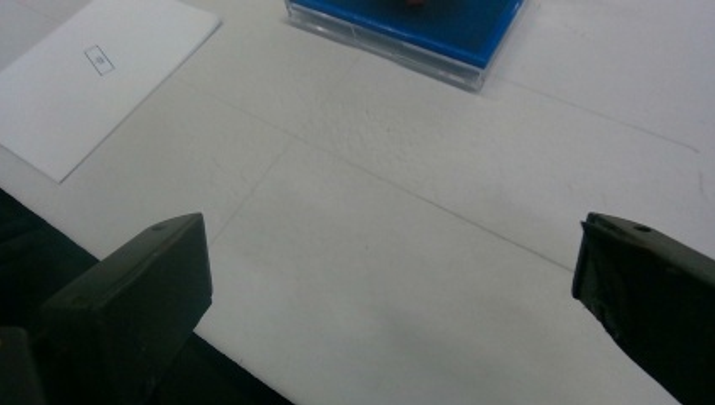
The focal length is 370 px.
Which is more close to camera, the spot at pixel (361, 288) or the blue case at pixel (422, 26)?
The spot at pixel (361, 288)
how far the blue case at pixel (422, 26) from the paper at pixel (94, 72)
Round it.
About 0.21 m
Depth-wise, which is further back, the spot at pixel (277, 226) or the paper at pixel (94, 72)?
The paper at pixel (94, 72)
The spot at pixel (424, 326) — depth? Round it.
About 0.16 m
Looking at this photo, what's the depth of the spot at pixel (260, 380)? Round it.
About 0.15 m
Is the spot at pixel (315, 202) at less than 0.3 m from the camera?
Yes
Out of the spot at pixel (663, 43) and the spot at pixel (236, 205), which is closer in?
The spot at pixel (236, 205)
